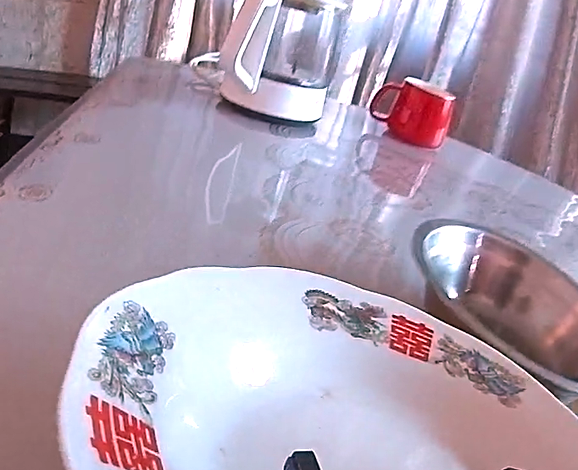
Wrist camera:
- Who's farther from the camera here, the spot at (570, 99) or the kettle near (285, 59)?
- the spot at (570, 99)
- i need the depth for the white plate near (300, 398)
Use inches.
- 6.8 inches
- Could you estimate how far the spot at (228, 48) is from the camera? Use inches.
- 21.7 inches
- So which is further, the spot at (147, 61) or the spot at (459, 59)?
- the spot at (459, 59)
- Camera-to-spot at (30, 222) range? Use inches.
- 12.2 inches
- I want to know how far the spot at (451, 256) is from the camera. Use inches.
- 13.2 inches
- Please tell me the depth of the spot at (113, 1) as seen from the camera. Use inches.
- 65.1 inches
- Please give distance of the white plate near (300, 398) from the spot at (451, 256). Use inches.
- 7.8 inches
